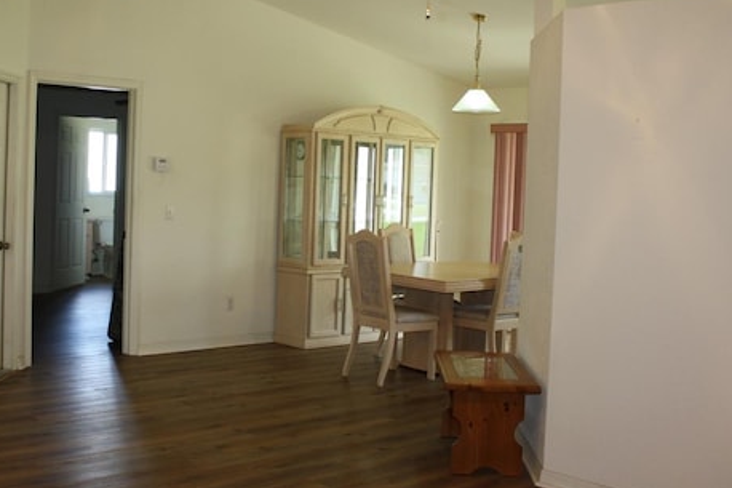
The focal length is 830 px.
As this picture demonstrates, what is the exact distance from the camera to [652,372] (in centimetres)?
351

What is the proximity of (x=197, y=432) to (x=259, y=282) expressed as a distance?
261 cm

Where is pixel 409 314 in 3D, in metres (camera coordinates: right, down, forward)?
(0.30, 0.49, 5.79)

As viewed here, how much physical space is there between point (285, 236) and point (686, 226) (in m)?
4.05

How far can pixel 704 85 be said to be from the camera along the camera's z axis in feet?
11.0

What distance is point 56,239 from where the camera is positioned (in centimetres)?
958

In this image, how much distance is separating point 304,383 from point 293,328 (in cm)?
128

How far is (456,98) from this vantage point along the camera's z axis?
8713 millimetres

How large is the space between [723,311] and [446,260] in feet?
18.2

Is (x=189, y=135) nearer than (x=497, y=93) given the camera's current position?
Yes

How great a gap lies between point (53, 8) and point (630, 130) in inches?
157

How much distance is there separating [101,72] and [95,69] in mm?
50

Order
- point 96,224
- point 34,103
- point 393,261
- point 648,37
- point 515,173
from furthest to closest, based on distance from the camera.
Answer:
1. point 96,224
2. point 515,173
3. point 393,261
4. point 34,103
5. point 648,37

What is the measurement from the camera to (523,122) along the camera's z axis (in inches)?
341

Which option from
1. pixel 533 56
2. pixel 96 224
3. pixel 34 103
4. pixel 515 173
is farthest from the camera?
pixel 96 224

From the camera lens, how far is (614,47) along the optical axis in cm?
358

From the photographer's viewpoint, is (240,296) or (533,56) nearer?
(533,56)

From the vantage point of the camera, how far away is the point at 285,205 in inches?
274

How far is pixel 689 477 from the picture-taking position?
11.3 ft

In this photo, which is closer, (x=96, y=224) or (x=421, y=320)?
(x=421, y=320)

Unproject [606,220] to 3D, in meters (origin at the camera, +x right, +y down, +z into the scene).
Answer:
(1.03, -0.10, 3.63)

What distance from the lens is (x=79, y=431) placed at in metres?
4.32

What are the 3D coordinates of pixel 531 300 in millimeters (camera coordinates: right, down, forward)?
(831, 281, 4246)
